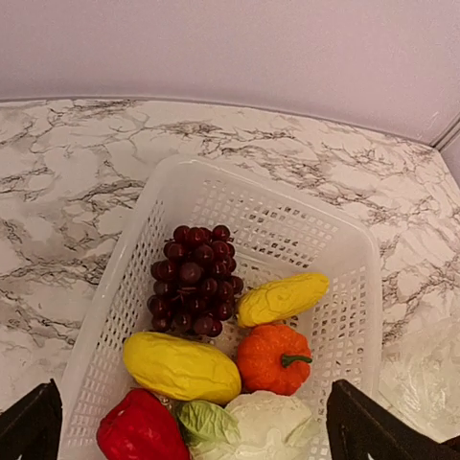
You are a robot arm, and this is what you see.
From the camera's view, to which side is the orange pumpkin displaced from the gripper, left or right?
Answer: right
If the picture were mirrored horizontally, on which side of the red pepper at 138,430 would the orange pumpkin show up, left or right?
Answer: left
